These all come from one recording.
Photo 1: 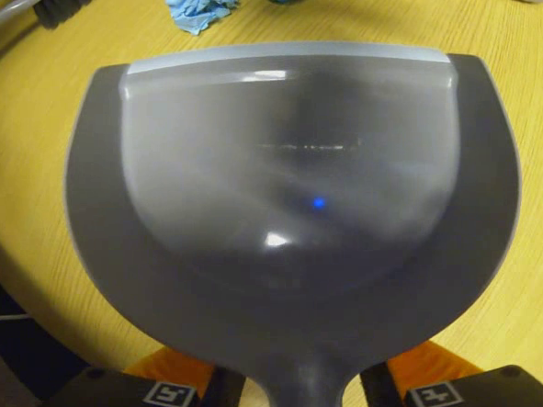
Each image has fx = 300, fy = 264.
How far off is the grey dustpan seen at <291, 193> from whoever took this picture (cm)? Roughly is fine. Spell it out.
Fourteen centimetres.
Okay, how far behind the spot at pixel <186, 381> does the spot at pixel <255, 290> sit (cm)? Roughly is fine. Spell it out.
Six centimetres.
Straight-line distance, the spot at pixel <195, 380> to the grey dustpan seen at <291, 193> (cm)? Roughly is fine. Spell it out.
Ten centimetres.
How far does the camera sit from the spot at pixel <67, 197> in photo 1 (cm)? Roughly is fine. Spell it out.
Eleven centimetres.
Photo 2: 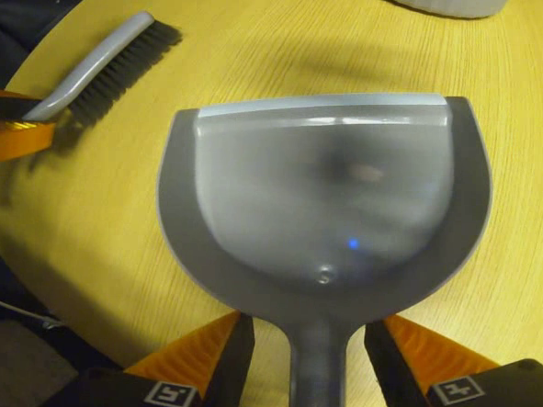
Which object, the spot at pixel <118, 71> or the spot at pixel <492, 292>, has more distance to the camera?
The spot at pixel <118, 71>.
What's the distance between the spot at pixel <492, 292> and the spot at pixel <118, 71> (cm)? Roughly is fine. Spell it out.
Thirty-eight centimetres.
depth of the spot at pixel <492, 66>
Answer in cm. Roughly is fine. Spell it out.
Eighteen centimetres.
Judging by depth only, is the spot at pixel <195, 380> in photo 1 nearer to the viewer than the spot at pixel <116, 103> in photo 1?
Yep.
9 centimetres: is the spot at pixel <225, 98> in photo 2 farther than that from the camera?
Yep.
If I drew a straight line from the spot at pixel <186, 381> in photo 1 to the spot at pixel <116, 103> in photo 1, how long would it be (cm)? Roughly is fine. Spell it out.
Fifteen centimetres.
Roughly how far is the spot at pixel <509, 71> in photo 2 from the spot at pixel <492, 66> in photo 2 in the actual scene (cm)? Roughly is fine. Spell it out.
Two centimetres.
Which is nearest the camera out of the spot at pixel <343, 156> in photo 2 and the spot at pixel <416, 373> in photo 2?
The spot at pixel <416, 373> in photo 2.
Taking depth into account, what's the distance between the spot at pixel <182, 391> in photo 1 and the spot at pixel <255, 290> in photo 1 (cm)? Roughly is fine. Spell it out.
Eight centimetres.
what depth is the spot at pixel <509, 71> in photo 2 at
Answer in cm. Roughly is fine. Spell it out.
Seventeen centimetres.
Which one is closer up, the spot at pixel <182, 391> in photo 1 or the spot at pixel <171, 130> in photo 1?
The spot at pixel <182, 391> in photo 1.
